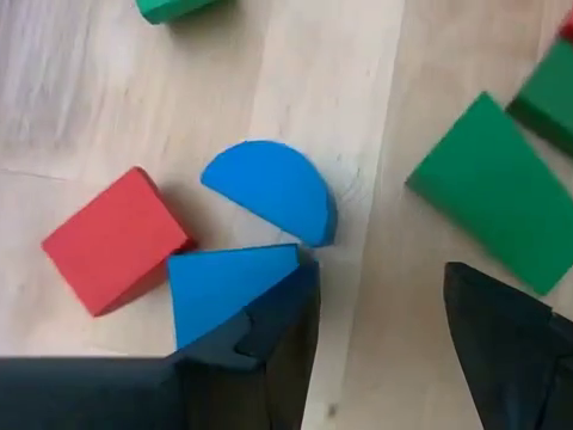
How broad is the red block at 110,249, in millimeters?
36 millimetres
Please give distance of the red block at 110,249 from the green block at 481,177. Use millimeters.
109 millimetres
